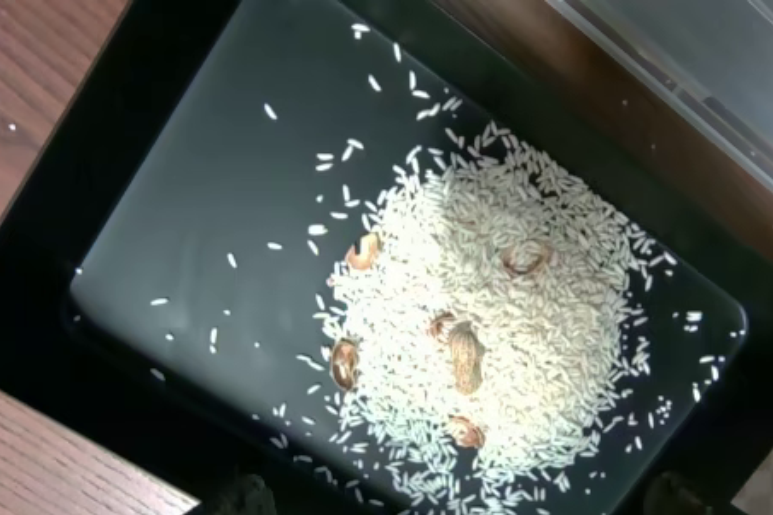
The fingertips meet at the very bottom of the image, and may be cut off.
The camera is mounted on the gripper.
Query: How much farther forward along the gripper's axis is the shallow black tray at 14,314 than the fingertips? A rough figure will do. Say it as you would aloud.
Result: One hundred six millimetres
Query: Left or right: where is the shallow black tray at 14,314 relative to the jaws?
Result: Left
